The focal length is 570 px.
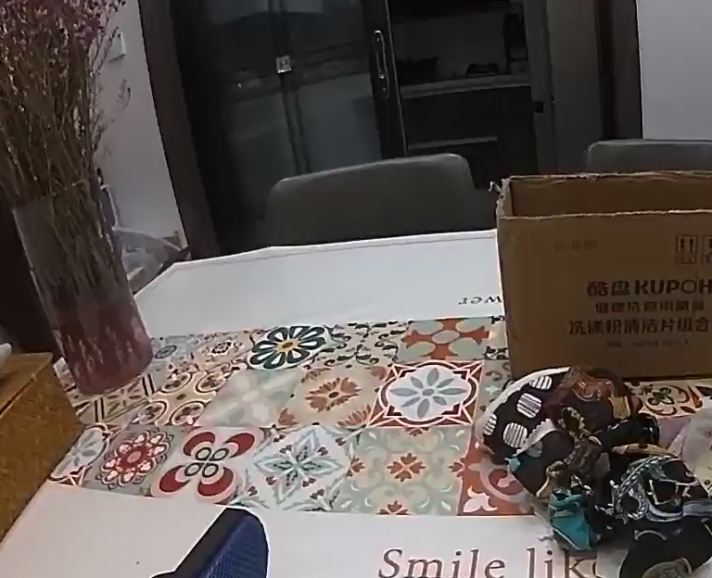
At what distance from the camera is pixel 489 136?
346.3 cm

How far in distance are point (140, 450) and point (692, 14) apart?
1626 millimetres

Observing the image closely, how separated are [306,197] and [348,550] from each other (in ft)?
2.367

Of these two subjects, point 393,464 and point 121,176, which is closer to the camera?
point 393,464

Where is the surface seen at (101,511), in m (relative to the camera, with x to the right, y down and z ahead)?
(-0.239, 0.185, 0.449)

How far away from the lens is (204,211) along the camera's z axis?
207.9 cm

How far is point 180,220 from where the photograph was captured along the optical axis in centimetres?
202.9

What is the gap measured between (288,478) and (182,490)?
0.100 m

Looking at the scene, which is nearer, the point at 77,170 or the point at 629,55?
the point at 77,170

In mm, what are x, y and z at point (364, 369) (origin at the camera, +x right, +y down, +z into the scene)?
(8, 79, 564)

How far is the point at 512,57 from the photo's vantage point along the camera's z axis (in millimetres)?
3409

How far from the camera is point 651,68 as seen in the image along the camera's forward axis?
1.364 m

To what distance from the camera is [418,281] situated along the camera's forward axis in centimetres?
73.9

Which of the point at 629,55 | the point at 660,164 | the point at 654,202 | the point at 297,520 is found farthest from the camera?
the point at 629,55

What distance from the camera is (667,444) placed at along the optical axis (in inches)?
12.92

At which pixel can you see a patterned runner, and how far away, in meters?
(342, 408), 0.508 meters

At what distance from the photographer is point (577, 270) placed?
41.5cm

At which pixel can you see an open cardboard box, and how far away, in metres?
(638, 287), 0.404 metres

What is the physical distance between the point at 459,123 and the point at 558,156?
1.816m
